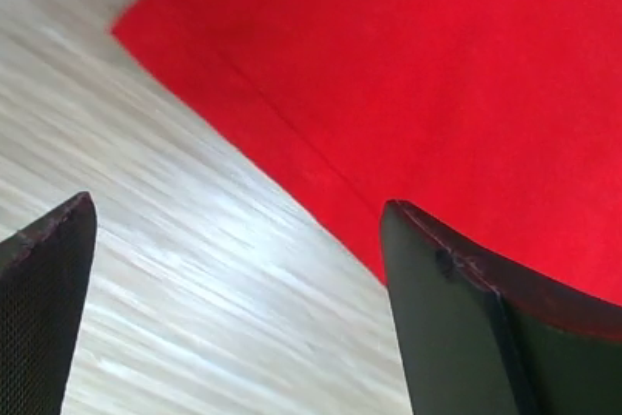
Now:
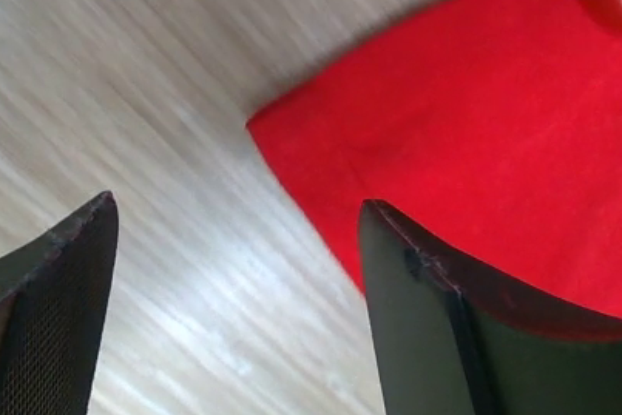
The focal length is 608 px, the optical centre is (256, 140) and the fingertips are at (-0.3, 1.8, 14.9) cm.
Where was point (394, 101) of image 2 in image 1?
out of view
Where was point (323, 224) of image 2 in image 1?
[208, 111]
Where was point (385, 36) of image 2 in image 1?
out of view
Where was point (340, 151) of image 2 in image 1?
[205, 40]
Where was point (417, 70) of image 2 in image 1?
out of view
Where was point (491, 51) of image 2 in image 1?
out of view
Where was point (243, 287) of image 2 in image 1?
[149, 185]
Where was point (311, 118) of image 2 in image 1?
[170, 13]
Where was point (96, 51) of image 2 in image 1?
out of view
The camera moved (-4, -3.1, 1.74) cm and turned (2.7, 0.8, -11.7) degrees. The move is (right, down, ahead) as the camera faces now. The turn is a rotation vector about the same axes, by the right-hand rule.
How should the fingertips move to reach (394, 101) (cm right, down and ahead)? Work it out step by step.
Same point in image 1: out of view, so can't triangulate
Depth ≈ 19.0 cm
Right of the camera = (x − centre x) × depth ÷ focal length = (394 − 256) × 19.0 ÷ 608 = 4.3 cm
Down from the camera = (y − centre y) × depth ÷ focal length = (101 − 140) × 19.0 ÷ 608 = -1.2 cm
Offset = (right, down, depth) − fingertips = (4.3, -1.2, 19.0) − (-0.3, 1.8, 14.9) = (4.6, -3.0, 4.1) cm
Between the fingers? no
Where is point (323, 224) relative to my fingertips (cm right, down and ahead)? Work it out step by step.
Same point in image 1: (208, 111)
Lens distortion: small
Corrected for the turn = (208, 111) rotated by (-2.7, -0.8, 11.7) degrees = (204, 129)
Disparity in x = 204 − 323 = -119 px
Pixels from centre = 204 − 256 = -52 px
Depth = (focal length × move right − pixels from centre × move ahead) ÷ disparity = (608 × (-4) − (-52) × 1.74) ÷ (-119) = (-2432 − (-90.48)) ÷ (-119) = -2341.52 ÷ (-119) = 19.7 cm
Right of the camera = (x − centre x) × depth ÷ focal length = (323 − 256) × 19.7 ÷ 608 = 2.2 cm
Down from the camera = (y − centre y) × depth ÷ focal length = (224 − 140) × 19.7 ÷ 608 = 2.7 cm
Offset = (right, down, depth) − fingertips = (2.2, 2.7, 19.7) − (-0.3, 1.8, 14.9) = (2.5, 0.9, 4.8) cm
Between the fingers? no
